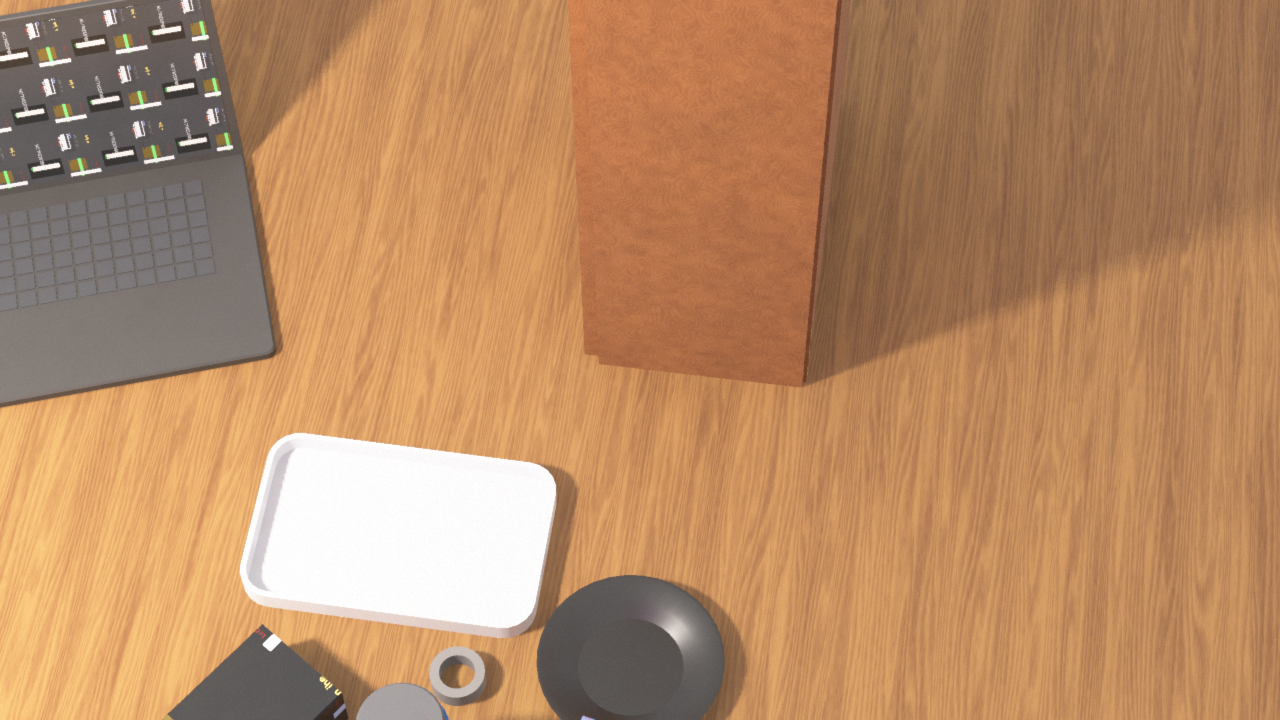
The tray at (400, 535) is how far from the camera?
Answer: Around 8.0 feet
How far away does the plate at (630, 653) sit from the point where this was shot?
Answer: Around 7.7 feet
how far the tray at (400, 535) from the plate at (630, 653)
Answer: Around 0.8 feet
